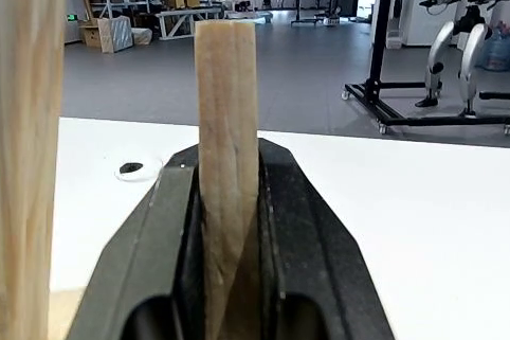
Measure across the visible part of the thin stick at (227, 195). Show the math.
Real size ≈ 1.2 cm
Opposite edges: (203, 196), (258, 194)
Apparent size = √((258 − 203)² + (196 − 194)²) = 55 px
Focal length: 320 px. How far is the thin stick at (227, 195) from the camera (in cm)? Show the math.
Distance from the camera = focal length × real size / apparent size = 320 × 1.2 / 55 = 7.0 cm
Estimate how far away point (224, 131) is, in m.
0.069
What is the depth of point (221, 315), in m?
0.071
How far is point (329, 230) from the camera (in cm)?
6.1
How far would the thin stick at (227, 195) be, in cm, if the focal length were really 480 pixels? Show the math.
Distance from the camera = focal length × real size / apparent size = 480 × 1.2 / 55 = 10.5 cm
